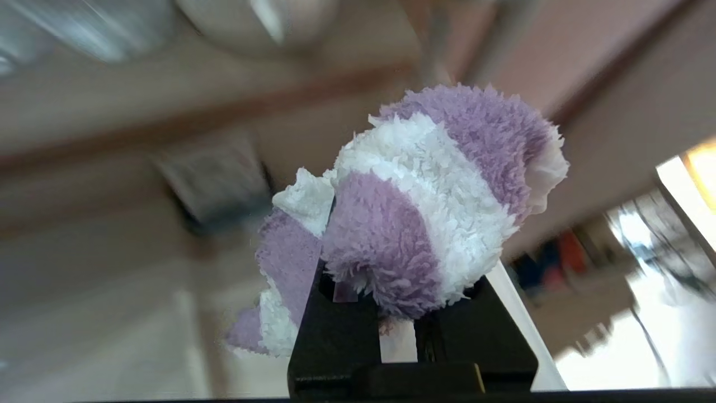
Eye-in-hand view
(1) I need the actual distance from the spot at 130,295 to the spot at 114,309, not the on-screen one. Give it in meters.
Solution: 0.023 m.
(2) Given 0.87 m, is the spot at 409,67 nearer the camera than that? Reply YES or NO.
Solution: YES.
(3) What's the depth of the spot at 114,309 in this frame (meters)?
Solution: 0.388 m.
